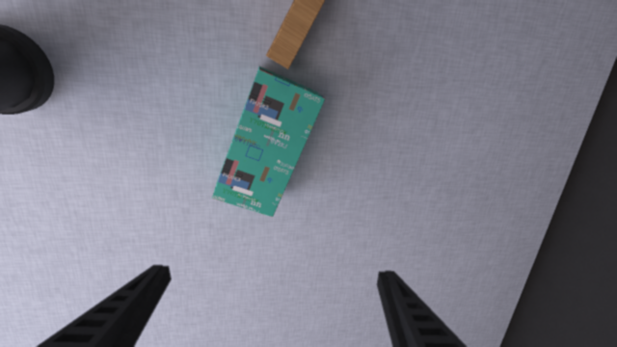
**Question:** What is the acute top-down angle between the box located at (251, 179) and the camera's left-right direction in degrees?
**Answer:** 66 degrees.

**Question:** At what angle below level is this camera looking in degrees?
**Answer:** 67 degrees.

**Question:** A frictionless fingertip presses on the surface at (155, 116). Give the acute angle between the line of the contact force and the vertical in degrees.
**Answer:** 0 degrees.

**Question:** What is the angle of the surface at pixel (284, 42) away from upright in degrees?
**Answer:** 90 degrees.

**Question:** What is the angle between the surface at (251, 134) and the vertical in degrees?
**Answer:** 90 degrees.

